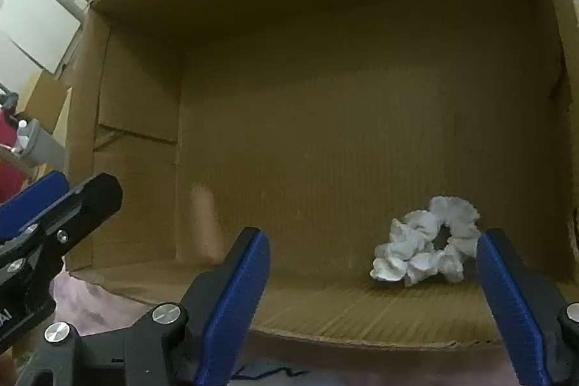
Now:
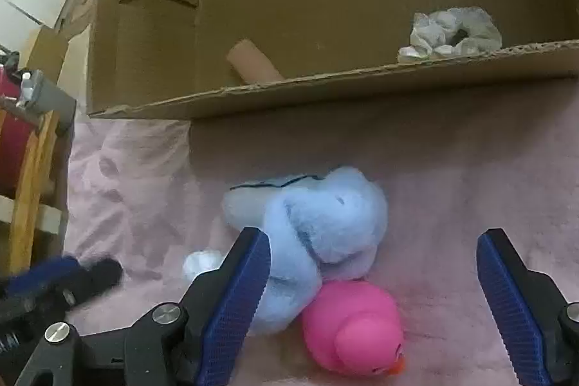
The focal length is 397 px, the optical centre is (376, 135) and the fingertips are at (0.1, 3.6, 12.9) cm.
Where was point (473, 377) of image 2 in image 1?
out of view
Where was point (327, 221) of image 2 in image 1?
out of view
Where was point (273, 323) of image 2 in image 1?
out of view
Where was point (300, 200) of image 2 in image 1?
out of view
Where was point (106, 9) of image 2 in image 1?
[79, 158]
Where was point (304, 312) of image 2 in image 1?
out of view
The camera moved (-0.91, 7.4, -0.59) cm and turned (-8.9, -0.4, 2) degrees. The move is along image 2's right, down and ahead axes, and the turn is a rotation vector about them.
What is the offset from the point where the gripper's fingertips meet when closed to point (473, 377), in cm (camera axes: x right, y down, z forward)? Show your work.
In image 1: out of view, so can't triangulate
Depth ≈ 14.1 cm
Right of the camera ≈ 4.1 cm
Down from the camera ≈ 10.2 cm
From the fingertips = (right, down, depth) - fingertips = (4.1, 10.2, 14.1) - (0.1, 3.6, 12.9) = (4.0, 6.6, 1.2) cm
Between the fingers? no
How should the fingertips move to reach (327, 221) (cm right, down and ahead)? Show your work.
In image 1: out of view, so can't triangulate
Depth ≈ 14.8 cm
Right of the camera = (x - centre x) · depth / focal length = (327 - 376) · 14.8 / 397 = -1.8 cm
Down from the camera = (y - centre y) · depth / focal length = (221 - 135) · 14.8 / 397 = 3.2 cm
From the fingertips = (right, down, depth) - fingertips = (-1.8, 3.2, 14.8) - (0.1, 3.6, 12.9) = (-1.9, -0.4, 1.9) cm
Between the fingers? no
